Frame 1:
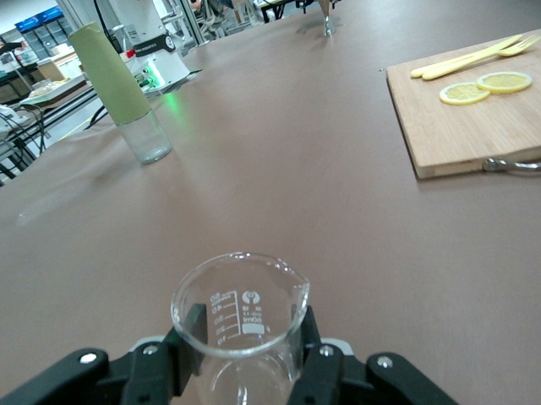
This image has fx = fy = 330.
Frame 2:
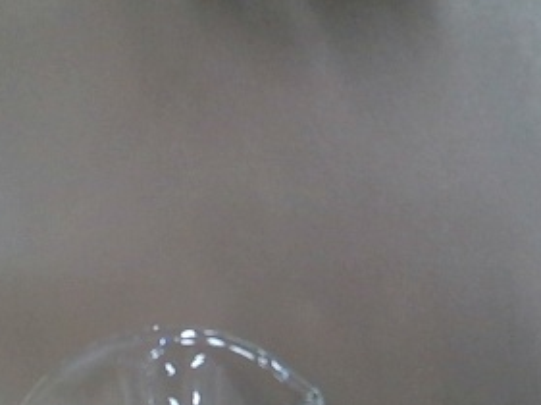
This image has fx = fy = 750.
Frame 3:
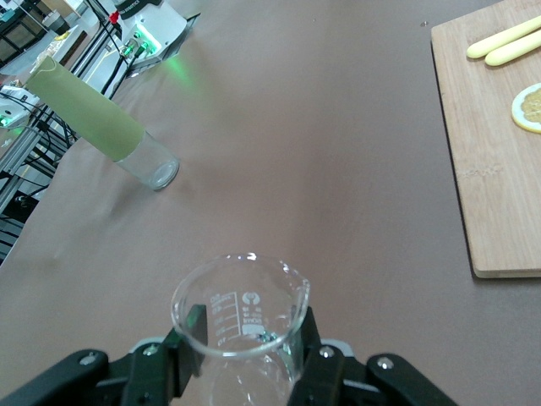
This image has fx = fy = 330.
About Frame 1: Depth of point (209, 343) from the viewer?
0.179 meters, roughly.

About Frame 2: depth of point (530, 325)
The depth is 0.301 meters.

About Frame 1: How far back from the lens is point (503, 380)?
It's roughly 0.186 meters from the lens.

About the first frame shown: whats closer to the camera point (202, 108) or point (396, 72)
Point (396, 72) is the nearer one.

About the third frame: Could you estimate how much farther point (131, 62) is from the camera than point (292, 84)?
By about 0.432 meters.

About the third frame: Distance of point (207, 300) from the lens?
Roughly 0.186 meters from the viewpoint.

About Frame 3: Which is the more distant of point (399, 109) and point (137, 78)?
Point (137, 78) is farther.

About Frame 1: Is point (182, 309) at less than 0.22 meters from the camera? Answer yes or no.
yes

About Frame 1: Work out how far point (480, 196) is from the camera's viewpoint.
It's 0.301 meters away.

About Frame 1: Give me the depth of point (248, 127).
0.602 meters, roughly.

